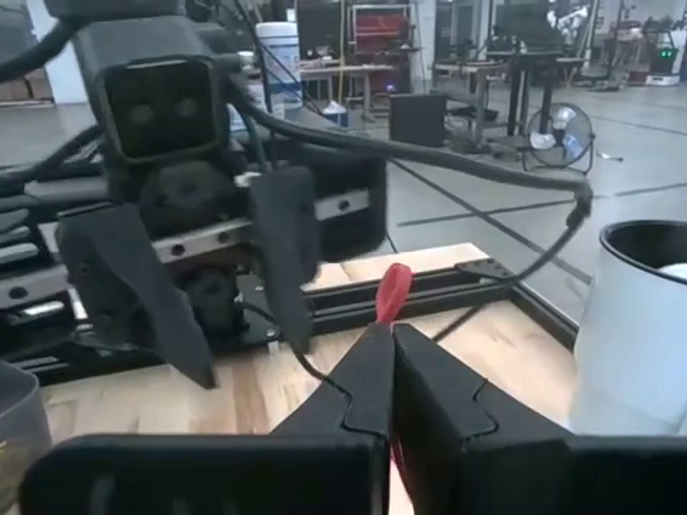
[INFO] pixel (19, 301) z distance from camera: 0.6 feet
[INFO] pixel (600, 192) depth value: 11.3 feet
[INFO] depth of pixel (627, 316): 0.9 feet
[INFO] closest to lens, pixel (12, 459) or pixel (430, 198): pixel (12, 459)
[INFO] pixel (661, 122) z-depth: 16.7 feet
[INFO] range to pixel (468, 229): 10.3 feet
